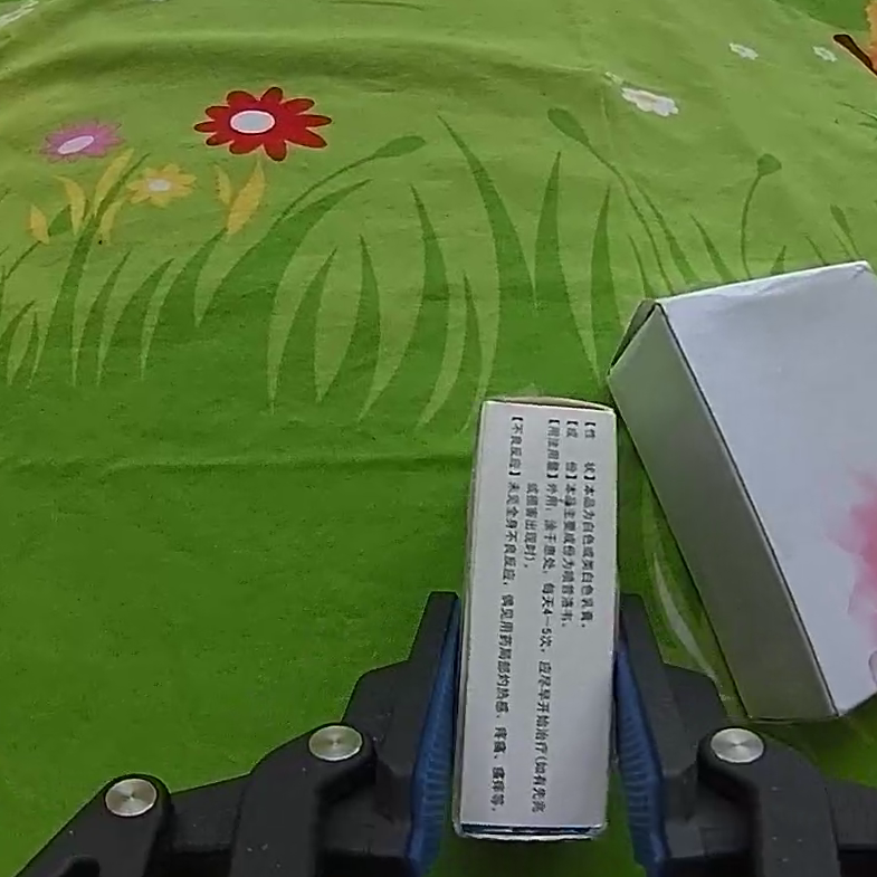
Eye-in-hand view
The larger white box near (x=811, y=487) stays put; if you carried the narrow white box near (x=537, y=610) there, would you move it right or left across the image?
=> right
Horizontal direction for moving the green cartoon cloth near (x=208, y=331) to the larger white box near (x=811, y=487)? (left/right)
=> right
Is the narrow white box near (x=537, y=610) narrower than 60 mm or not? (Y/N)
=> Y
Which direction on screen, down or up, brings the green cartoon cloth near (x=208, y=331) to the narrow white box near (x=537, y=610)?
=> down
